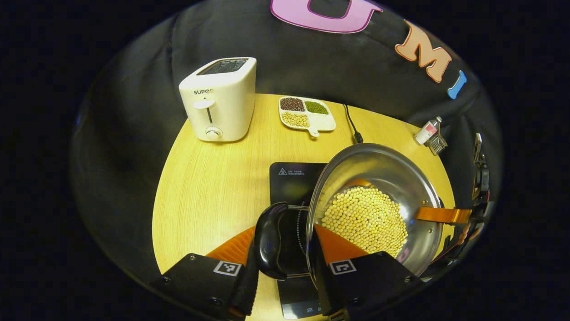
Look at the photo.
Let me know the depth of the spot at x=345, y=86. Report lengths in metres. 0.389 m
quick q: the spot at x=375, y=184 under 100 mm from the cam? no
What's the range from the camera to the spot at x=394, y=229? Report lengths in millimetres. 177 mm
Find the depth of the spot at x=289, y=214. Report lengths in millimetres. 177 mm
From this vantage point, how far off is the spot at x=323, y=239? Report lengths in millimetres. 101 mm
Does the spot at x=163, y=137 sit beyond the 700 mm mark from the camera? no
